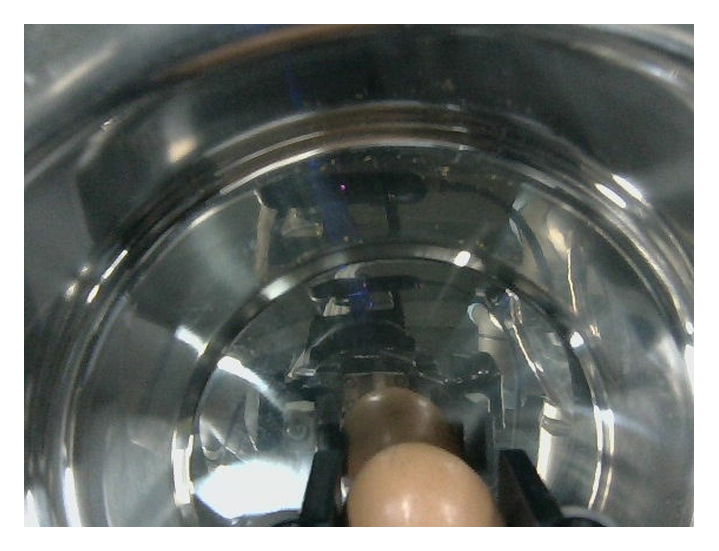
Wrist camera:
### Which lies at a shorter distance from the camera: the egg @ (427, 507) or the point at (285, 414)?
The egg @ (427, 507) is closest.

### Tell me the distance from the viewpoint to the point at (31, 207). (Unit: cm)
I'd estimate 10.4 cm.

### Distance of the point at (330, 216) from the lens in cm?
Roughly 16.0 cm.

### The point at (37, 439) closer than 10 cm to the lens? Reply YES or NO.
NO

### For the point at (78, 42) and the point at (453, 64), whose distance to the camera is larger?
Farther: the point at (453, 64)

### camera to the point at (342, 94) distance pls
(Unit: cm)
I'd estimate 12.8 cm.

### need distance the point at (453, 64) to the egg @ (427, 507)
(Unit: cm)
Close to 9.7 cm.

